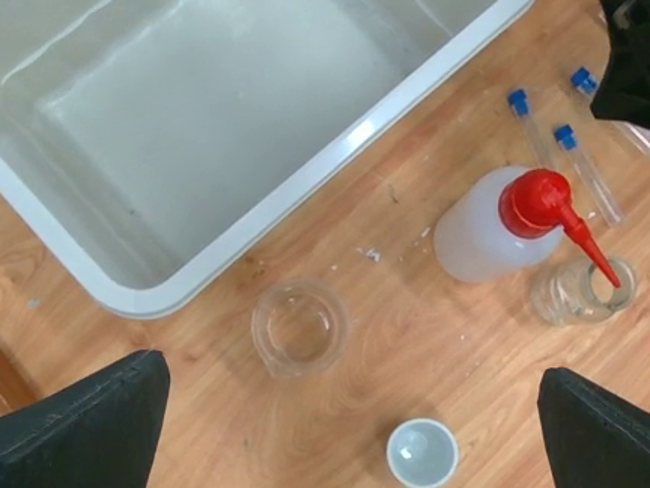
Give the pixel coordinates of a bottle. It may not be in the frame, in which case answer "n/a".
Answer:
(479, 229)
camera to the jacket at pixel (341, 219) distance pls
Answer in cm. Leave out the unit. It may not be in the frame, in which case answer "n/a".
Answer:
n/a
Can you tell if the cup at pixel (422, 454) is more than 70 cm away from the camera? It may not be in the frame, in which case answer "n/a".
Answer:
No.
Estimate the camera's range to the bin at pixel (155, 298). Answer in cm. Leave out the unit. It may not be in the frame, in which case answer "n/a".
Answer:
30.3
